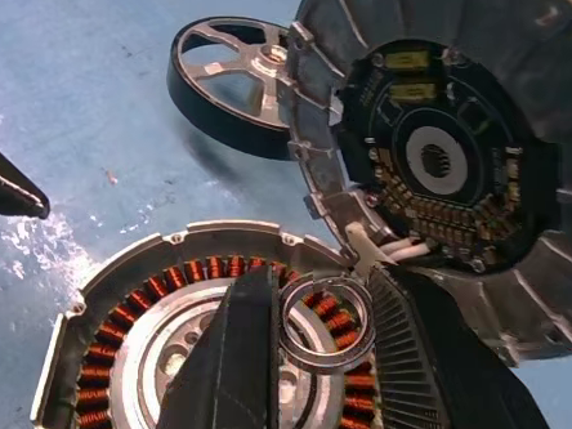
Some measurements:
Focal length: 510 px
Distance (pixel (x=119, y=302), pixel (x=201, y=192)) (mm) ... 77
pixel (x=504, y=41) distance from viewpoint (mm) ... 82
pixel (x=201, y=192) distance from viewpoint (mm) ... 216
